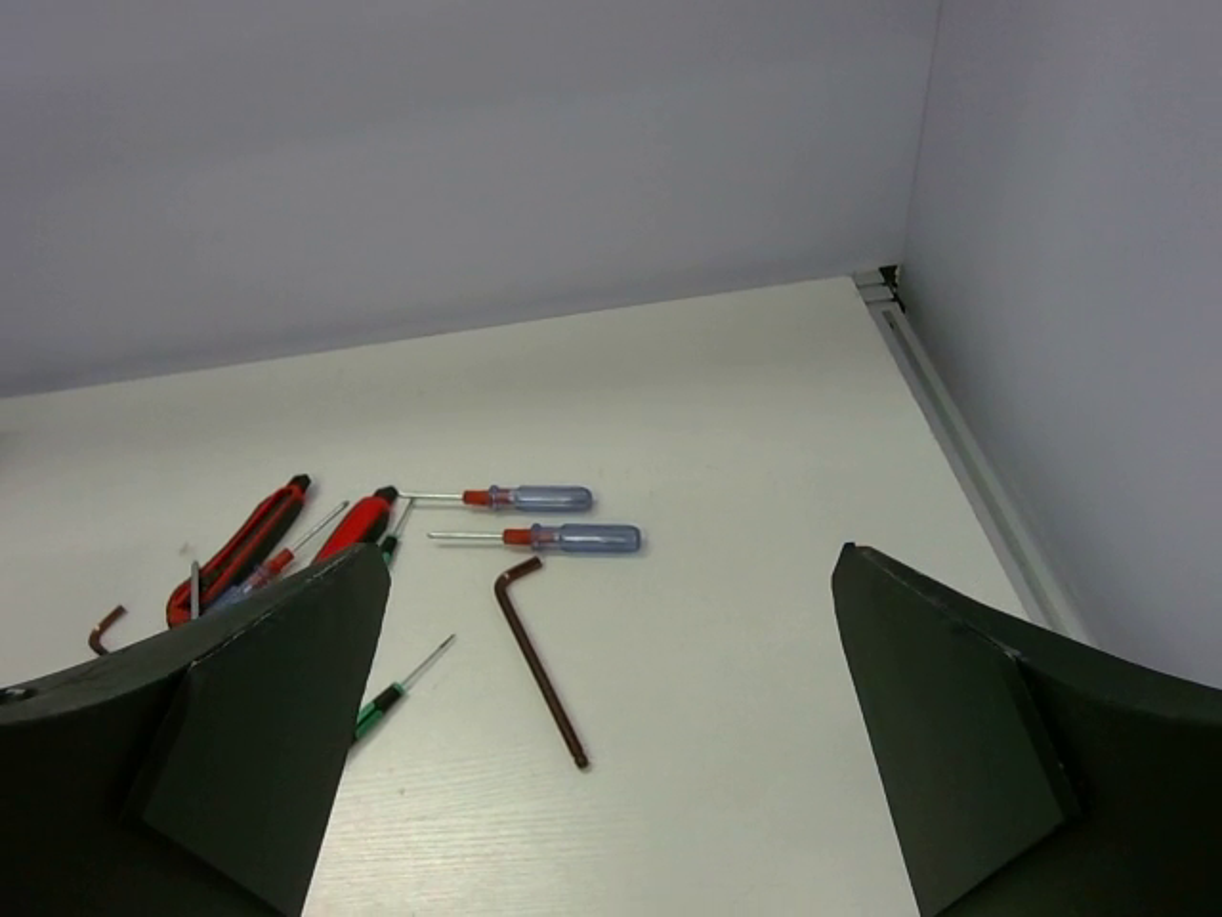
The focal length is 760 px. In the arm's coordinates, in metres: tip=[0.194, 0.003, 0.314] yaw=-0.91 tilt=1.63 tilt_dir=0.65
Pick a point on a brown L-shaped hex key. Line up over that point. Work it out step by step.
Brown L-shaped hex key: at (531, 564)
Spot straight below the gripper: below the image
Gap right in the image ≈ -0.102 m
Gap up in the image ≈ 0.237 m
Image right, in the arm's axes = (cos(yaw), sin(yaw)) = (cos(-0.91), sin(-0.91)) = (0.614, -0.790)
Image up, in the arm's axes = (-sin(yaw), cos(yaw)) = (0.790, 0.614)
Move = gap right × image right + gap up × image up = -0.102 × (0.614, -0.790) + 0.237 × (0.790, 0.614) = (0.125, 0.226) m
Goal = tip + move = (0.194, 0.003) + (0.125, 0.226) = (0.319, 0.229) m
Length of the move = √(0.125² + 0.226²) = 0.258 m
Lined up already (within 0.02 m)? 0.258 ≥ 0.02, so no
